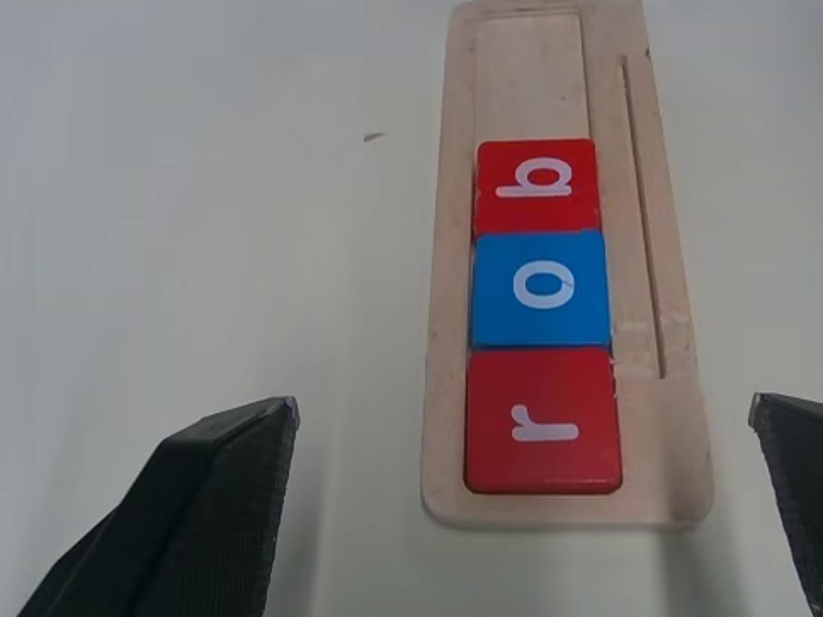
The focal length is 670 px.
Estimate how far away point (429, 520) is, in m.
0.141
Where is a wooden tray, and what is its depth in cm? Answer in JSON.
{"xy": [553, 65], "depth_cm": 19.9}
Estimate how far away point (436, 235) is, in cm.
17.2
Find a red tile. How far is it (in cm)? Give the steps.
Position in the image: (543, 432)
Edge pixels: (466, 421), (616, 421)
Span in the image = 616 - 466 = 150 px
Actual span ≈ 3.1 cm
Depth = focal length · actual span / span in the image = 670 · 3.1 / 150 = 13.8 cm
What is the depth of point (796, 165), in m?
0.178
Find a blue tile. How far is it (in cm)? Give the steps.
Position in the image: (538, 283)
Edge pixels: (472, 290), (605, 288)
Span in the image = √((605 - 472)² + (290 - 288)²) = 133 px
Actual span ≈ 3.0 cm
Depth = focal length · actual span / span in the image = 670 · 3.0 / 133 = 15.1 cm
